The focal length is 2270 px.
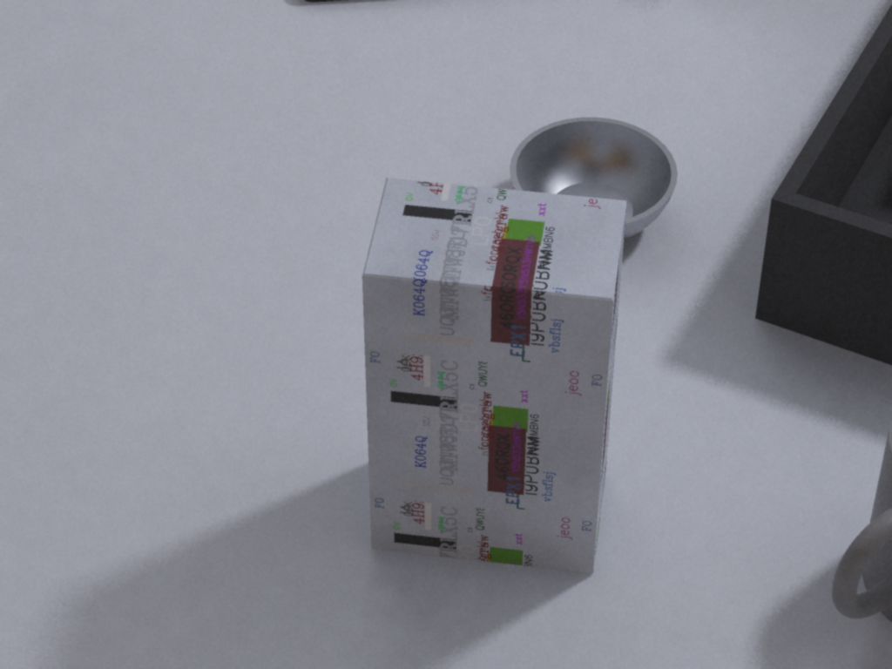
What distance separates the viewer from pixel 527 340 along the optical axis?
865 mm

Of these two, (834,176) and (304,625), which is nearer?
(304,625)

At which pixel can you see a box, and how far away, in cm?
(490, 371), 88.0 cm

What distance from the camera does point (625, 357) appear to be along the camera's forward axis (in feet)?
3.439

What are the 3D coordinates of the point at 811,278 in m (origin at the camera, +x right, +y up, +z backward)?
(0.166, 0.026, -1.033)

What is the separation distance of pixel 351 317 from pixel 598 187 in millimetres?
149

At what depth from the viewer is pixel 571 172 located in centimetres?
112.9

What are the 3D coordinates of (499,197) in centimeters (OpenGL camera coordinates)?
(2.1, 5.3, -88.4)

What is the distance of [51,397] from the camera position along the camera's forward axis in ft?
3.379

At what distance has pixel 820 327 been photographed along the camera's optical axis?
3.446 feet

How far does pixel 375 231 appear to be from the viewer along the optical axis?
0.870 m

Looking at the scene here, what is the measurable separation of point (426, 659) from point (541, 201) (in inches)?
7.67

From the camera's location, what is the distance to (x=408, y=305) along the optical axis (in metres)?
0.861

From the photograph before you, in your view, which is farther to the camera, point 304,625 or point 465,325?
point 304,625

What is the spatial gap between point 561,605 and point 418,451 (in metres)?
0.092

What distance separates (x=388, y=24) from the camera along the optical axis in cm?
122.6

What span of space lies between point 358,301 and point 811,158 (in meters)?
0.221

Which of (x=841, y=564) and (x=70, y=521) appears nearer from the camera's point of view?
(x=841, y=564)
